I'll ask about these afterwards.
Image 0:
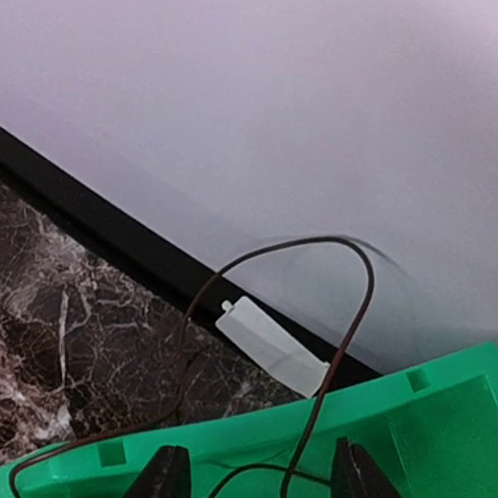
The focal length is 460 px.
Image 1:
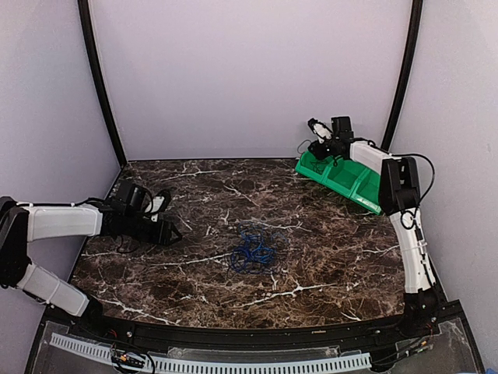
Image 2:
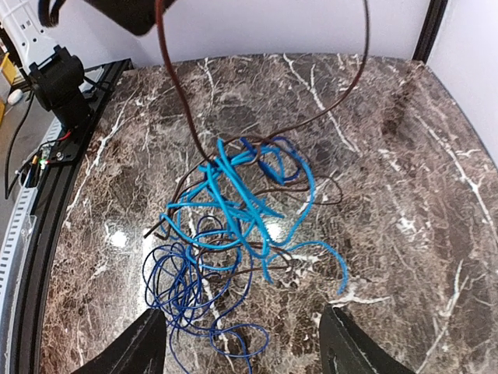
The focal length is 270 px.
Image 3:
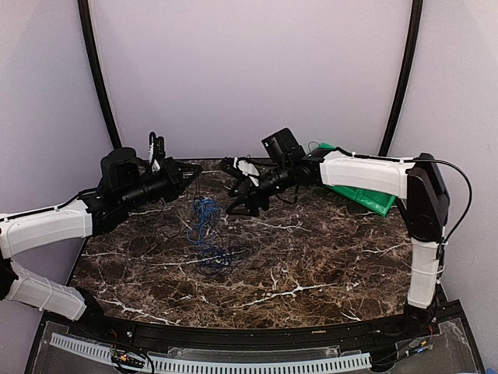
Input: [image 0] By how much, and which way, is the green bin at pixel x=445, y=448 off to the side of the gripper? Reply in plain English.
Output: The TCP must translate sideways to align with the green bin at pixel x=445, y=448, by 7.1 centimeters to the right.
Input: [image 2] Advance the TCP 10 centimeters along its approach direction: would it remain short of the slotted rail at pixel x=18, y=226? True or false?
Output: true
